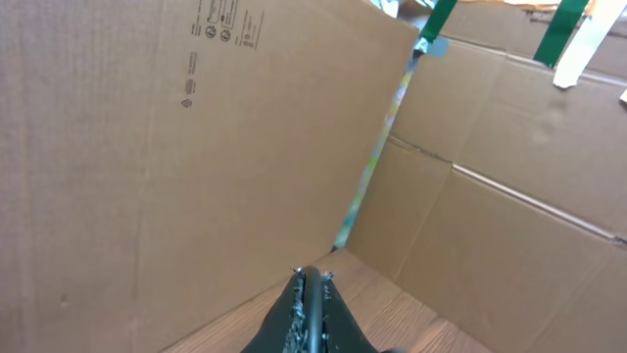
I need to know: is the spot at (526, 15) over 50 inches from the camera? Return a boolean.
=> False
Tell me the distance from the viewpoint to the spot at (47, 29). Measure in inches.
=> Looks like 12.1 inches.
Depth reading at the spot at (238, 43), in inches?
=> About 18.5 inches from the camera.
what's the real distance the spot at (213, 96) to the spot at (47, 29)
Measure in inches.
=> They're about 8.1 inches apart.
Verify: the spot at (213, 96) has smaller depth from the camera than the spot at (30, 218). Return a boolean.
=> False
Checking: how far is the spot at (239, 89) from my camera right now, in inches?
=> Roughly 20.1 inches from the viewpoint.
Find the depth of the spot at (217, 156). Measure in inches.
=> Roughly 21.2 inches.
